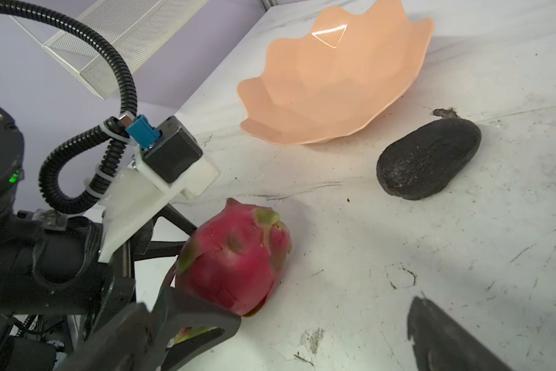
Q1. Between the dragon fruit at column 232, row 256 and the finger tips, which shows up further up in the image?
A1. the dragon fruit at column 232, row 256

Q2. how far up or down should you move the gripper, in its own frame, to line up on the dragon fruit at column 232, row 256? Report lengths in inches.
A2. down 2.8in

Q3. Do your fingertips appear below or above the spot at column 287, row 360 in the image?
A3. above

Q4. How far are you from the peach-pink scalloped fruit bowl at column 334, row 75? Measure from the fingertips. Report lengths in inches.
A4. around 15.2in

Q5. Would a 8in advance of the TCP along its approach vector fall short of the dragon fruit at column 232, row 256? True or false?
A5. false

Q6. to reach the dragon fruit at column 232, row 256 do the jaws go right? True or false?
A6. false

